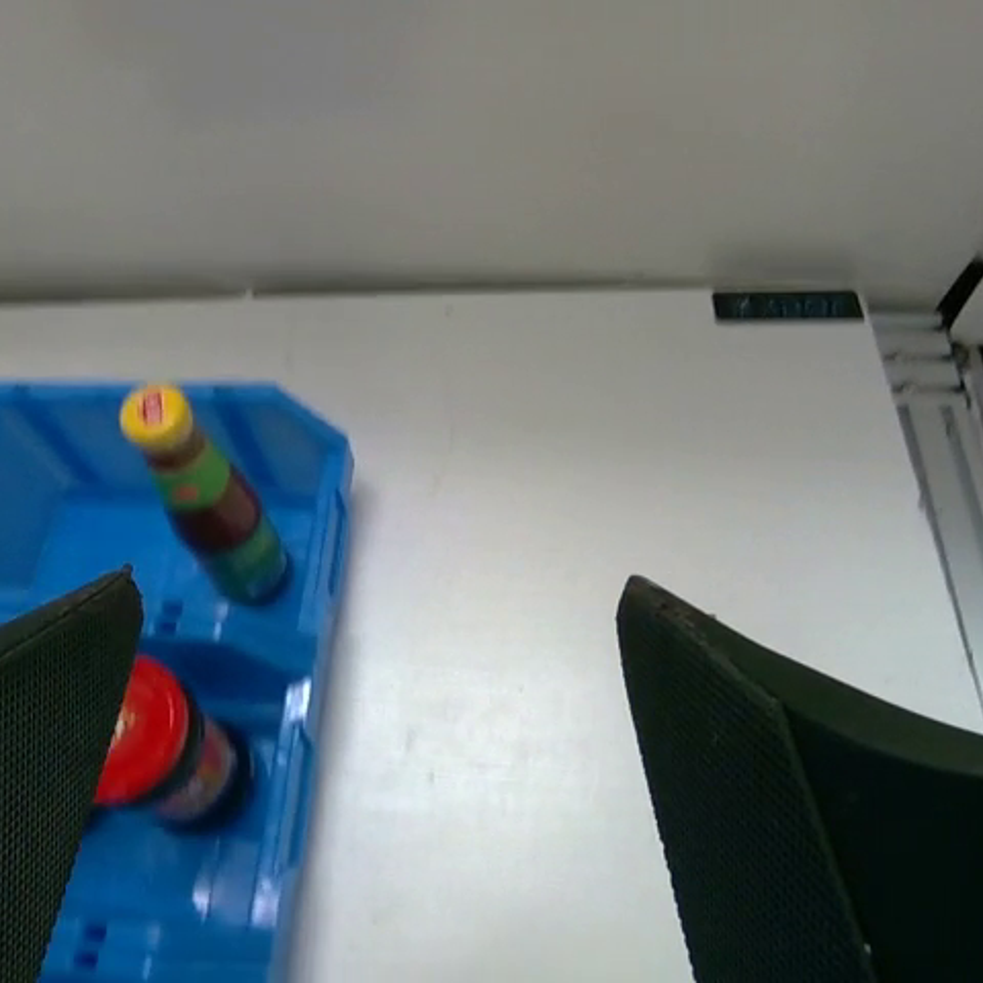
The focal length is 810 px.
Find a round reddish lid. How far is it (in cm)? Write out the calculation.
Pixel: (152, 725)
Endpoints: (130, 802), (167, 672)
Apparent size = √((167 - 130)² + (802 - 672)²) = 135 px
Actual size ≈ 5.8 cm
Distance = focal length · actual size / apparent size = 810 · 5.8 / 135 = 34.8 cm
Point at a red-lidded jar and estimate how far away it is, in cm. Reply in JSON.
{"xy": [175, 762], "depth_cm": 36.2}
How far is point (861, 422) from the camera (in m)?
0.561
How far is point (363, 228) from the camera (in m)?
0.625
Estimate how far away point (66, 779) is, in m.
0.119
